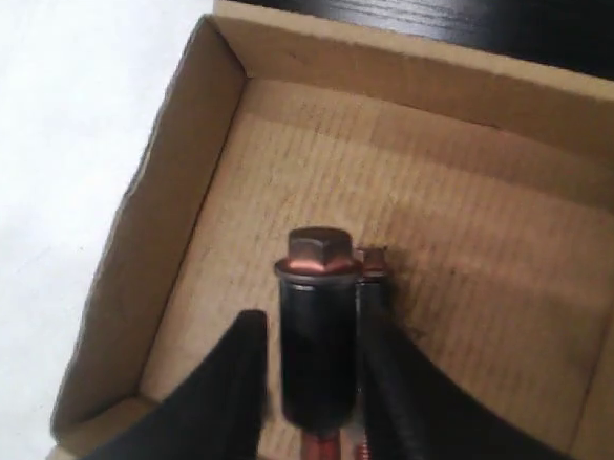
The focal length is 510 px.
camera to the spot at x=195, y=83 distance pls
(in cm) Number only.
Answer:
18.0
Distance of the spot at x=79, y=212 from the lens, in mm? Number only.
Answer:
218
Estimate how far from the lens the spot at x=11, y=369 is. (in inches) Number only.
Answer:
8.6
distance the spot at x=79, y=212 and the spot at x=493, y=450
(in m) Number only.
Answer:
0.196
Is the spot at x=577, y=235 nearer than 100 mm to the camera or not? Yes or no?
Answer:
no
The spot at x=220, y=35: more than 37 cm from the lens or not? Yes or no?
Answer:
no
